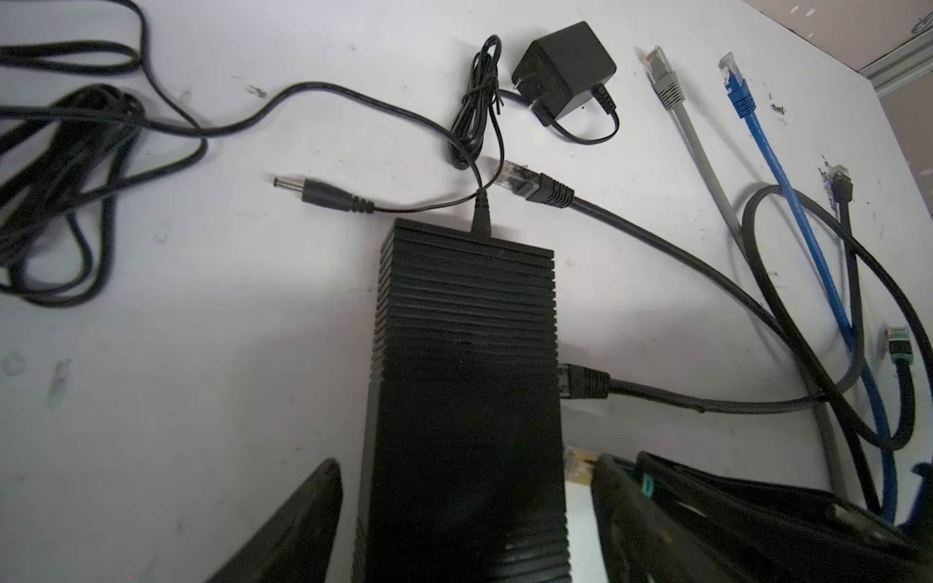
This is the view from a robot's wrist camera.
distance, fingertips to the black power adapter at x=565, y=67: 184 mm.
the plug at x=319, y=193 depth value: 125 mm.
fingertip aim correction toward the plug at x=319, y=193: 54 mm to the left; 61 mm up.
